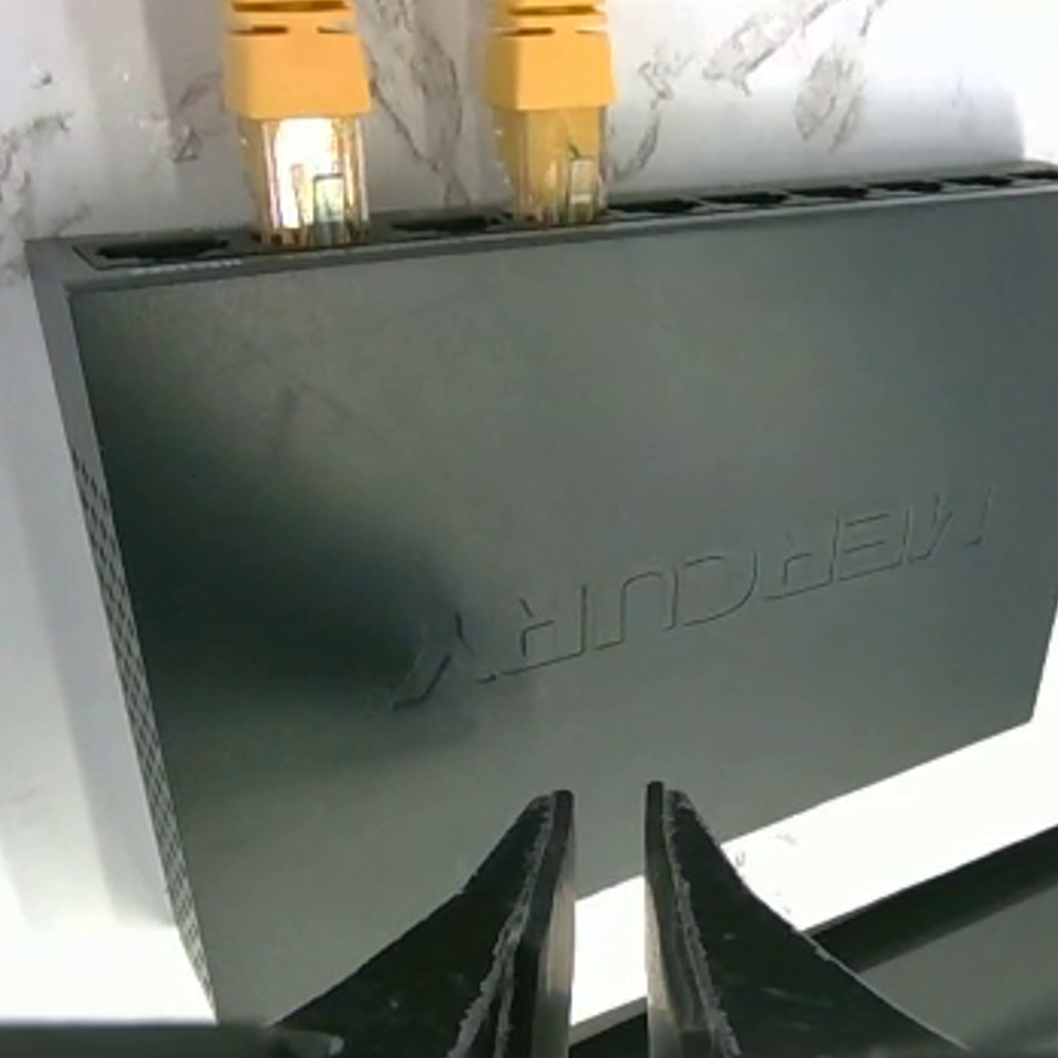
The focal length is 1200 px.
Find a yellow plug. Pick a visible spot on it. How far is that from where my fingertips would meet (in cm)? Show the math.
Where the fingertips would meet: pixel (602, 823), depth ≈ 14.9 cm
Yellow plug: pixel (290, 53), depth ≈ 11.9 cm
Ahead = object depth - fingertip depth = 11.9 - 14.9 = -3.0 cm
Right of the fingertips ≈ -3.1 cm
Down from the fingertips ≈ -8.1 cm
Distance = √(ahead² + right² + down²) = √((-3.0)² + (-3.1)² + (-8.1)²) = 9.2 cm
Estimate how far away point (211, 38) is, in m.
0.130
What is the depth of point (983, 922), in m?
0.305
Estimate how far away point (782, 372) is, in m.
0.162
